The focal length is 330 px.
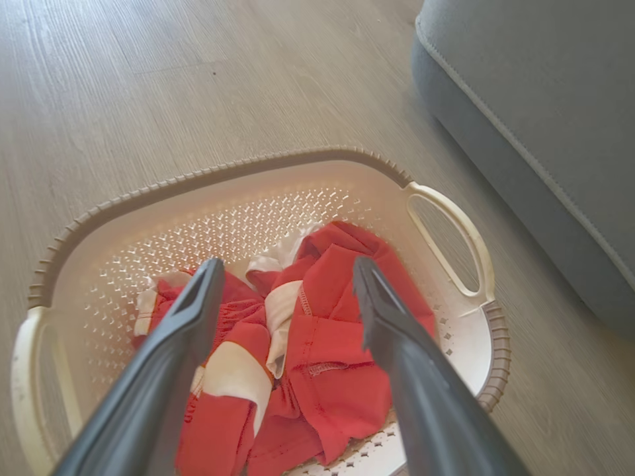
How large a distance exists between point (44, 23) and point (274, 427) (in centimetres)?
65.1

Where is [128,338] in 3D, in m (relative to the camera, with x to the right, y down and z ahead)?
(-0.159, 0.084, 0.262)

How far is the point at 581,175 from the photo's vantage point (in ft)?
1.190

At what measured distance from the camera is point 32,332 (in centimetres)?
16.0

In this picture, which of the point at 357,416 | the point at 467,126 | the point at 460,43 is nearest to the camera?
the point at 357,416

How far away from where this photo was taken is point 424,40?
45.9 cm

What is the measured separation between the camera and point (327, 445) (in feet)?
0.767

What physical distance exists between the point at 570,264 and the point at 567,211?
8.3 cm

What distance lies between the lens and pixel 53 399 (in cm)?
17.2

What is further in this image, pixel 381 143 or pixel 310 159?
pixel 381 143

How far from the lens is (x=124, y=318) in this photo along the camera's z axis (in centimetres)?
25.8

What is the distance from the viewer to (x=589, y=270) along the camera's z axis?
0.407 m

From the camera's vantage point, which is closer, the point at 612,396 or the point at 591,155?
the point at 591,155

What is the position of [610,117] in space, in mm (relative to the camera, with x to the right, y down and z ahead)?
(291, -120, 323)

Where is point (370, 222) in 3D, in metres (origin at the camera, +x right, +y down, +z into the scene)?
(0.052, -0.016, 0.330)

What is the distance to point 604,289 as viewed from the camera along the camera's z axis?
0.401 metres

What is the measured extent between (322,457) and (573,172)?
1.279ft

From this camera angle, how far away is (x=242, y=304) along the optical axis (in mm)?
311

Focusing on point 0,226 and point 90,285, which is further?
point 0,226

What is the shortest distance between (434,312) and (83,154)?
1.441ft

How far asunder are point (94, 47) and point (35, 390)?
0.518 m

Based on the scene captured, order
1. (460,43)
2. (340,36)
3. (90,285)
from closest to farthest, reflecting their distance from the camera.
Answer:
(90,285) < (460,43) < (340,36)

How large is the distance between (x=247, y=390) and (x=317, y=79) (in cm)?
49.9
